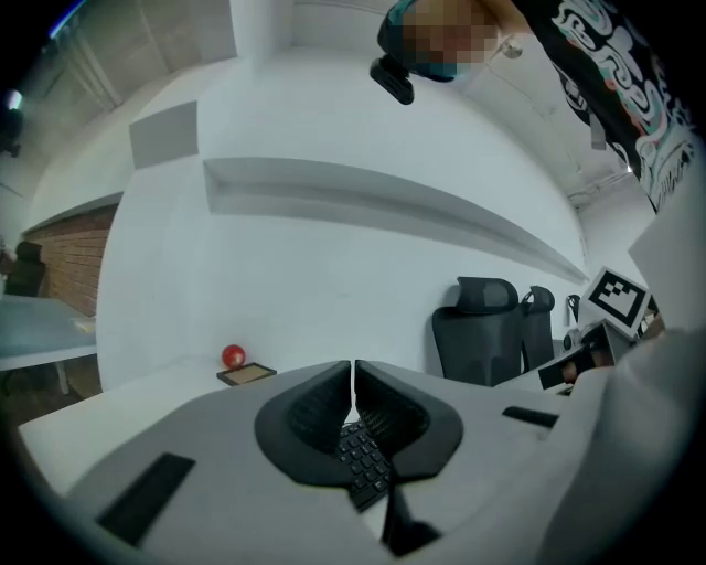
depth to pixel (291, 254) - 60 cm.
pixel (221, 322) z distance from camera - 49 cm.
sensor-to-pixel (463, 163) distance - 70 cm.
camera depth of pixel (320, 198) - 65 cm.
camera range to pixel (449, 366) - 59 cm.
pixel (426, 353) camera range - 65 cm.
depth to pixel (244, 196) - 60 cm.
